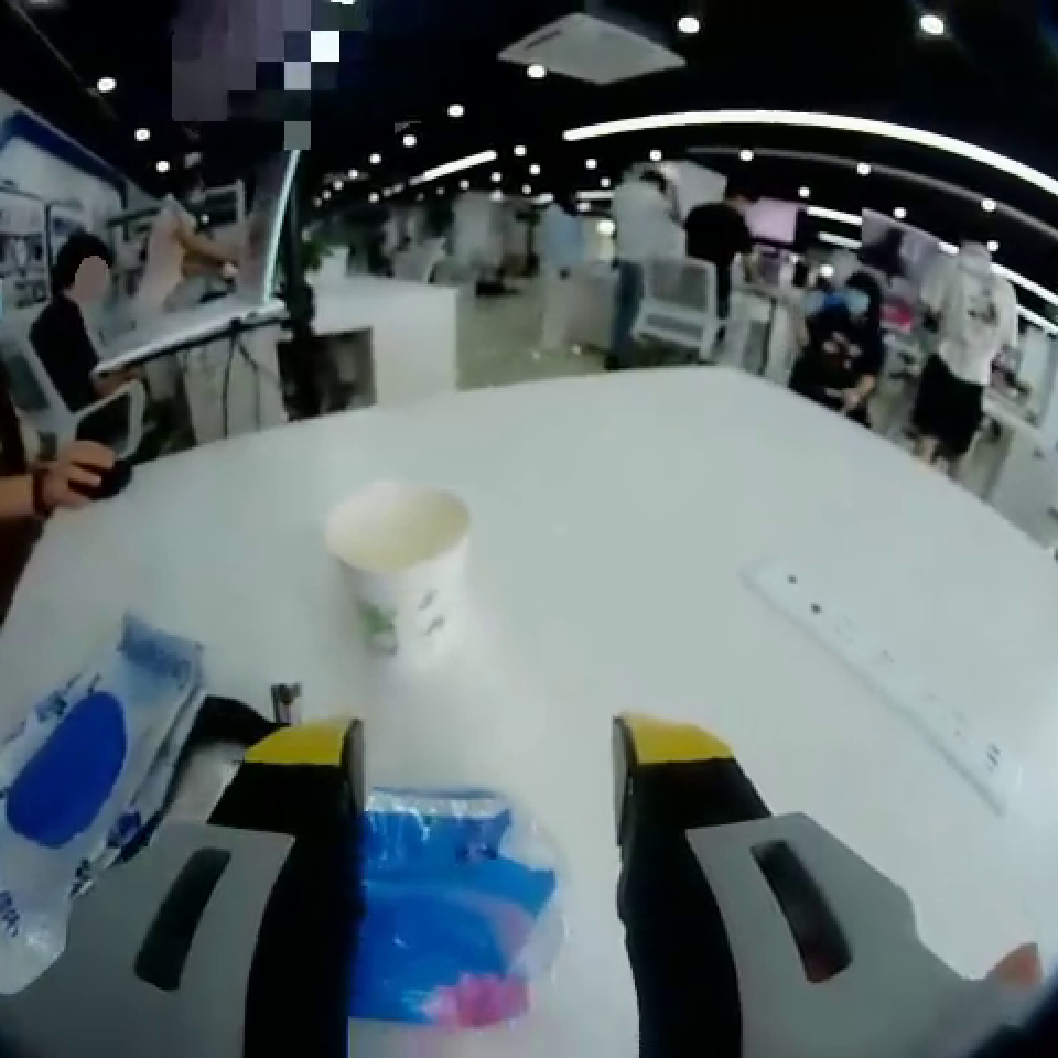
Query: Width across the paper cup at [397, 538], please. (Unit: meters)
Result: 0.055 meters
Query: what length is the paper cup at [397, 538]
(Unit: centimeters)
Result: 9.3 centimeters
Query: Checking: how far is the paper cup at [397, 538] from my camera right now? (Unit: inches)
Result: 8.9 inches
